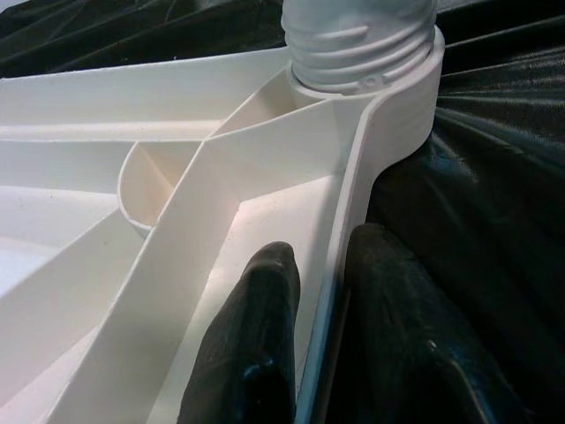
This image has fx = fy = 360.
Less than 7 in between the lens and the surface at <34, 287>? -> yes
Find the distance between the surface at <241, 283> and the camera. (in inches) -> 3.1 in or so.
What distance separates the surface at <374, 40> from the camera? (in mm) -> 111 mm.
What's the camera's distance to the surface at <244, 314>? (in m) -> I'd estimate 0.065 m.
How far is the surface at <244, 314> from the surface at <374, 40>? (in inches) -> My estimate is 3.6 in.
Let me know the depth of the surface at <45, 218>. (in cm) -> Maybe 19.0 cm.
